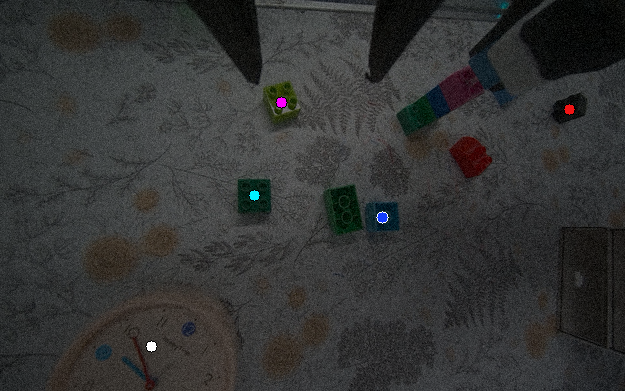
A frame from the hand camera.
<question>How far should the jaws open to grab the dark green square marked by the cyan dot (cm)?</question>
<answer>approximately 3.1 cm</answer>
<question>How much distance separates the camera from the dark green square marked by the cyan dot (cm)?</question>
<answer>approximately 21.6 cm</answer>
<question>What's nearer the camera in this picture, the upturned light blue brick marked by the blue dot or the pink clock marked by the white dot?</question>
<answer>the pink clock</answer>
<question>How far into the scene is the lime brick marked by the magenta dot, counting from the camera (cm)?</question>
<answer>approximately 23.0 cm</answer>
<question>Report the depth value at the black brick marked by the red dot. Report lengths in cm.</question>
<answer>approximately 36.0 cm</answer>
